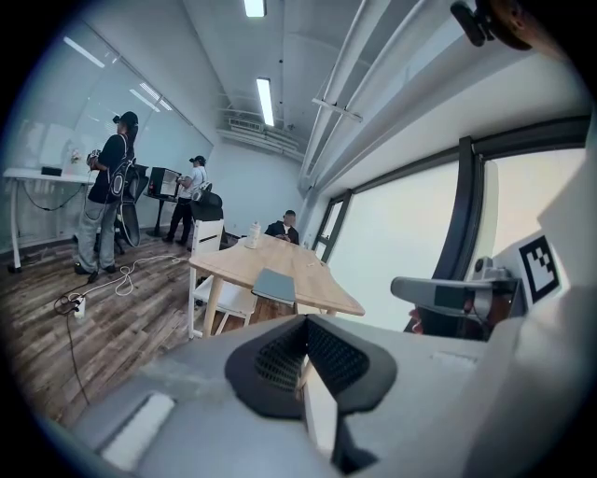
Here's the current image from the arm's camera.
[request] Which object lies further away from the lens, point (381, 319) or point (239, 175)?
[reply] Point (239, 175).
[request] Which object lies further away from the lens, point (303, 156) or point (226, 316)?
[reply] Point (303, 156).
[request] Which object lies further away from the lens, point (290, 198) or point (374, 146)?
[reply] Point (290, 198).
